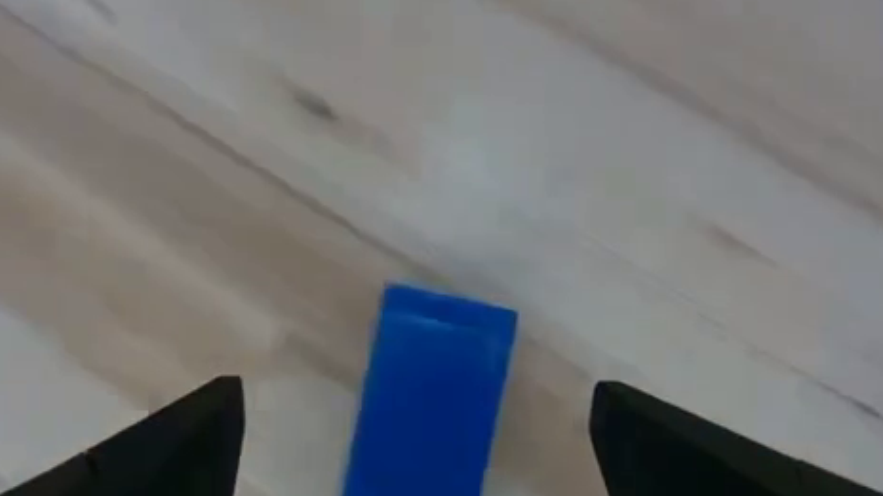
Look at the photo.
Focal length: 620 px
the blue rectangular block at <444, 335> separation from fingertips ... 5.3 cm
